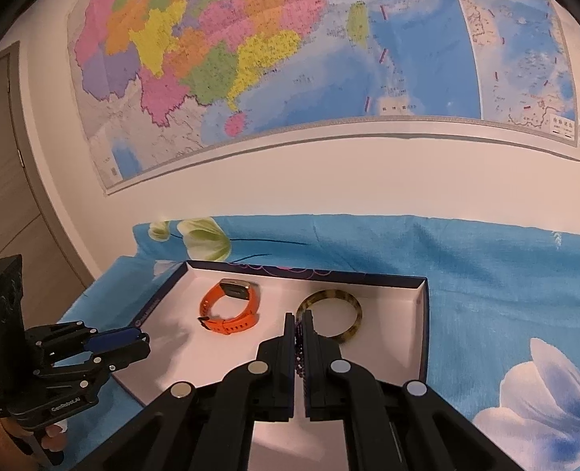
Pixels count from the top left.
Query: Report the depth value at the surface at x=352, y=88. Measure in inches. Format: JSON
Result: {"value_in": 8.1}
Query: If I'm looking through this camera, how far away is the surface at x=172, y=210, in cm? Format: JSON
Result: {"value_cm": 43.3}
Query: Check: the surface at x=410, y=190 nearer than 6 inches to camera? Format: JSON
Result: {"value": false}
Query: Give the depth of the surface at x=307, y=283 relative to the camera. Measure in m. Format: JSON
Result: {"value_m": 0.244}
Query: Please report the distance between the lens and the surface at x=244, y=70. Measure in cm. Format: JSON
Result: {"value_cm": 23.3}
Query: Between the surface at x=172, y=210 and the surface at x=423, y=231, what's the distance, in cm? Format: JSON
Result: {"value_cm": 42.1}
